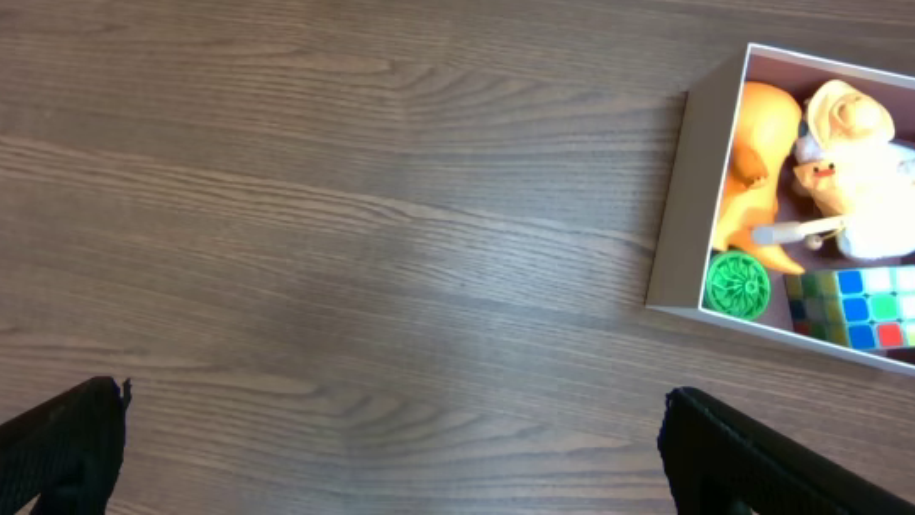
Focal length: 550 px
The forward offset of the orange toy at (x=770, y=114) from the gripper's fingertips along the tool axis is 13 inches.
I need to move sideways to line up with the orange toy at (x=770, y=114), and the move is 11 inches to the right.
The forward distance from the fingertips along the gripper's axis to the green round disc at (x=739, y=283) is 10 inches.
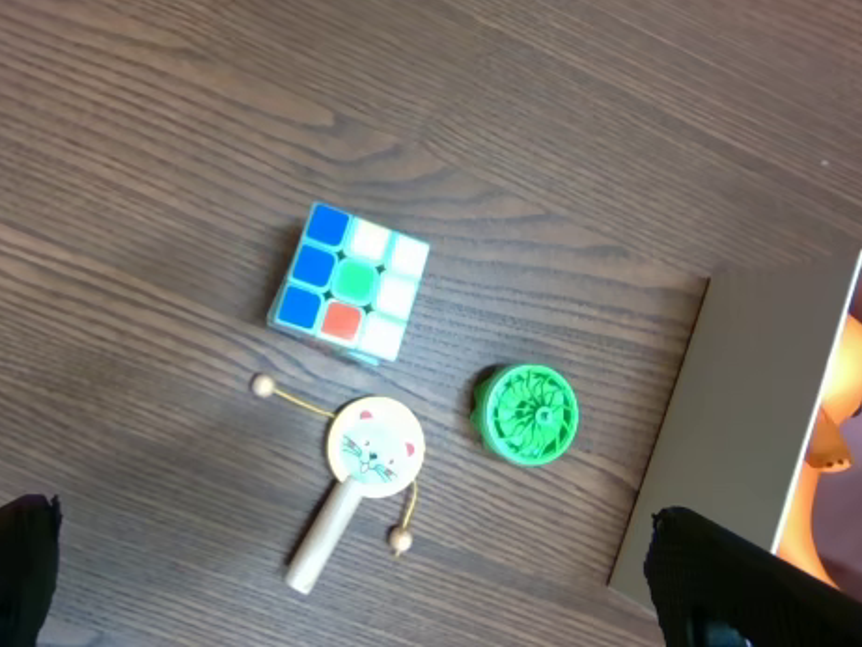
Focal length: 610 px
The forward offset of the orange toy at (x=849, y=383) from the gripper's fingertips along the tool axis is 7 inches.
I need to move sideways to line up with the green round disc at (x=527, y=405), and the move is 3 inches to the right.
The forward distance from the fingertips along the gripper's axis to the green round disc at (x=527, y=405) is 7 inches.
